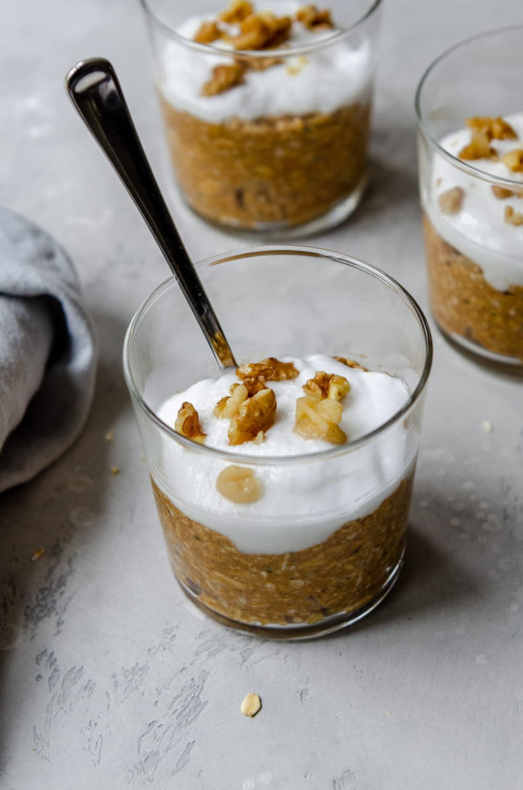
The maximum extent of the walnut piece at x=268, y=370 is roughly 0.018m.
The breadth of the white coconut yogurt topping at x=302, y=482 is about 0.065m.
